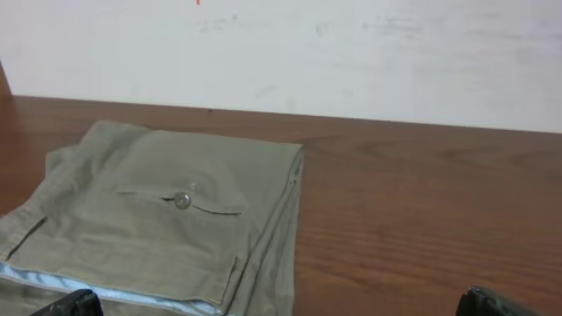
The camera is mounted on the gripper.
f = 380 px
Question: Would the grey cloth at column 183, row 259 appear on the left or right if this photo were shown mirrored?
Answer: right

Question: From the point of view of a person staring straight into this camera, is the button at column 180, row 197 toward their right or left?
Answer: right

